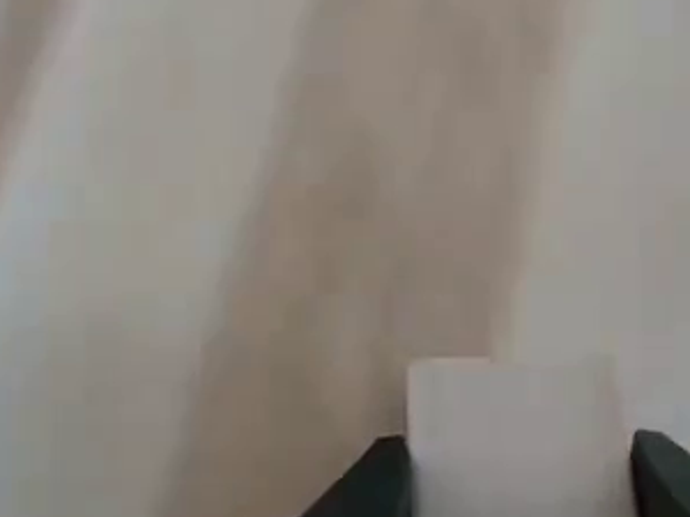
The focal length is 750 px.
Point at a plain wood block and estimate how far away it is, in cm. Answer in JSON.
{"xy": [525, 513], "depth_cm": 9.2}
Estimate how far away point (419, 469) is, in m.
0.097
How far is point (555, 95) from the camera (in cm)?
12.7
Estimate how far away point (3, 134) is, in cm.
12.2
